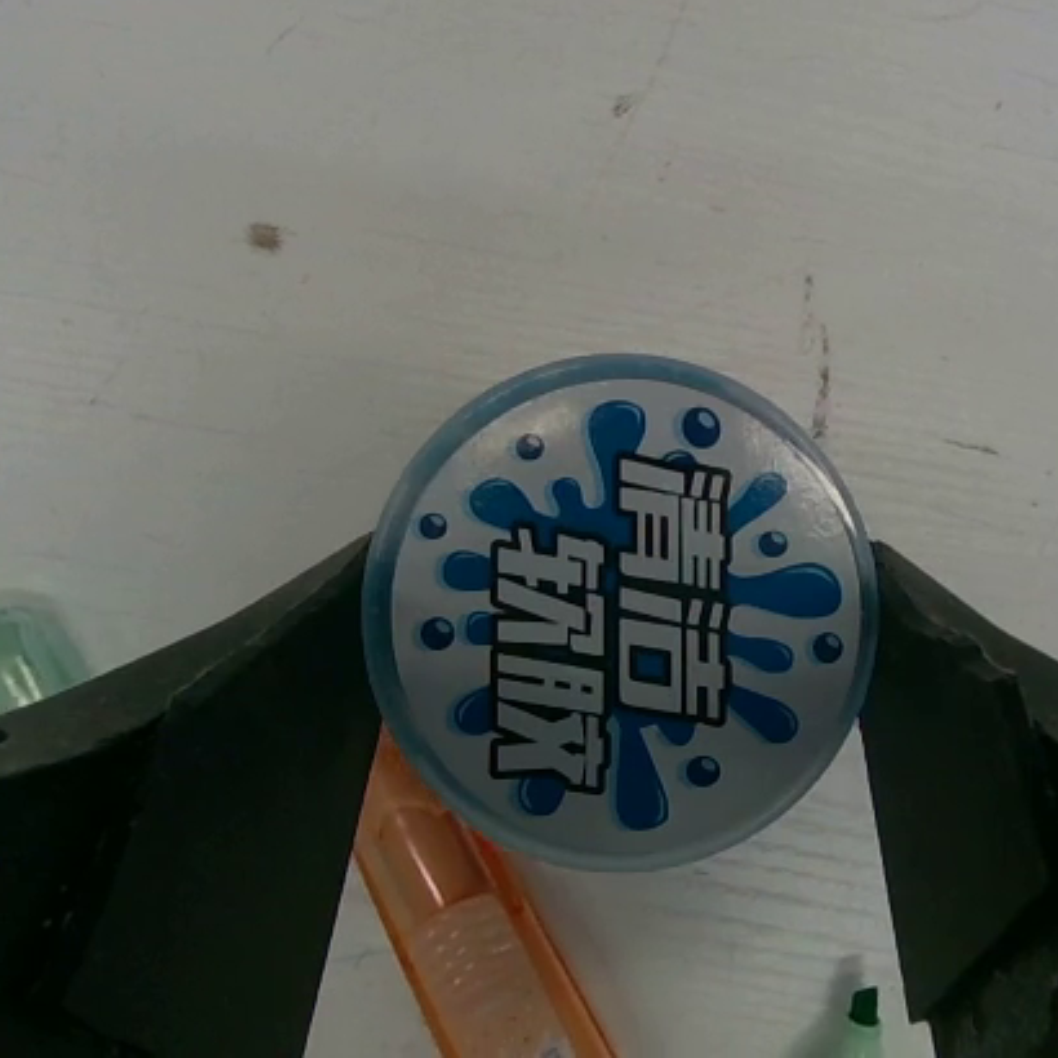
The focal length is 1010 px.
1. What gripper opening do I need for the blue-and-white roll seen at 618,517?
about 0.061 m
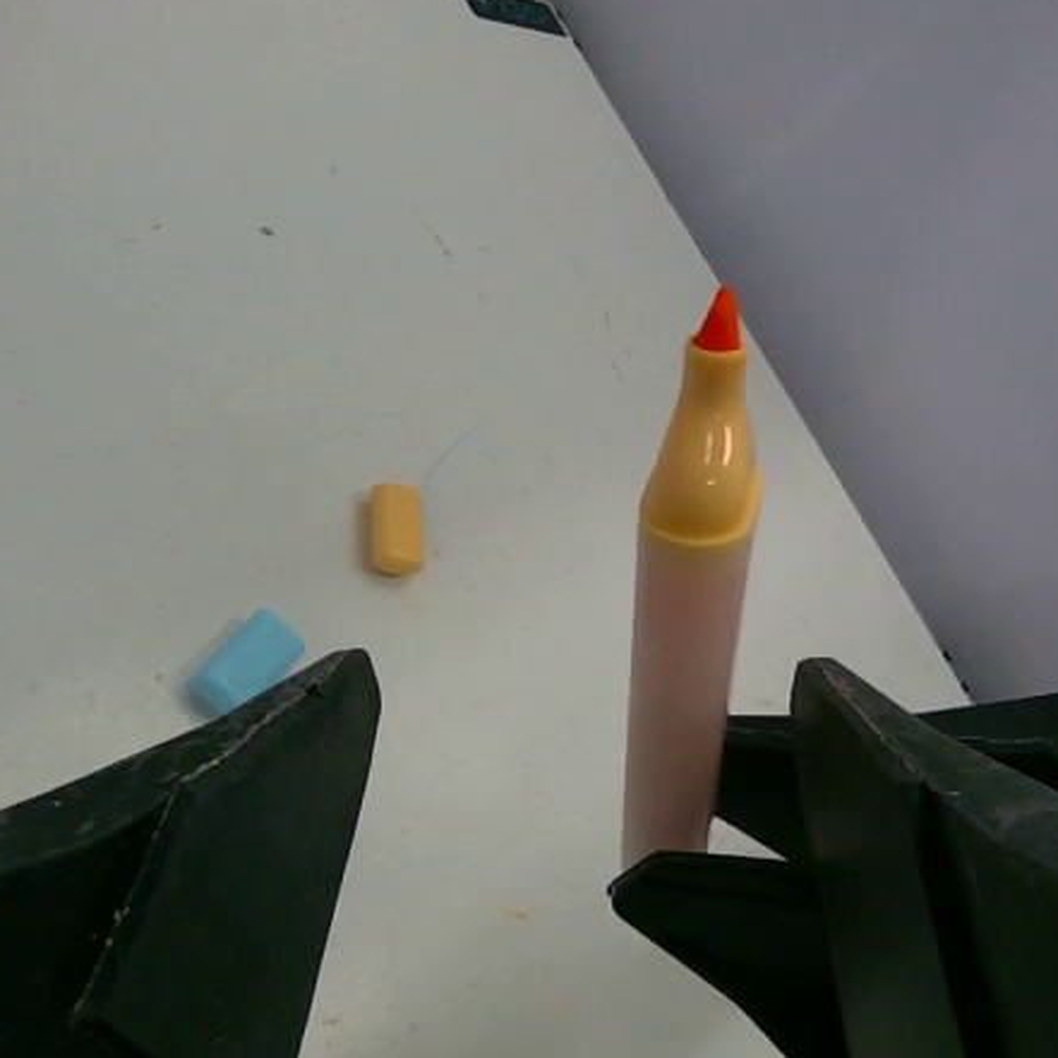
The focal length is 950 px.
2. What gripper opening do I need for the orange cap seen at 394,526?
about 0.027 m
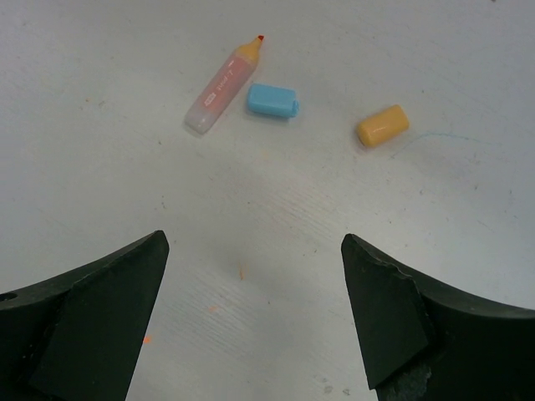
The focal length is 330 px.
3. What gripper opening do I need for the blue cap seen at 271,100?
about 0.025 m
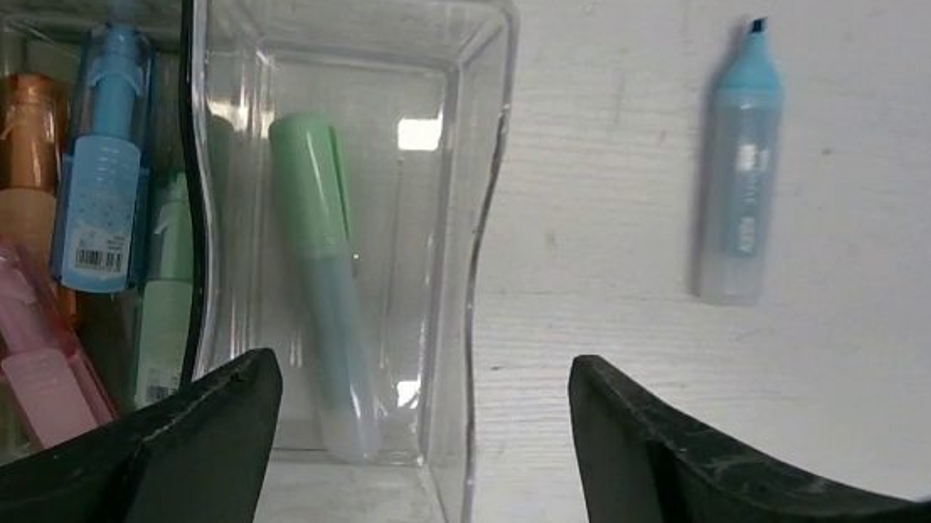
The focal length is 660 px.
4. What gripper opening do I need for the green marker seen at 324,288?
about 0.019 m
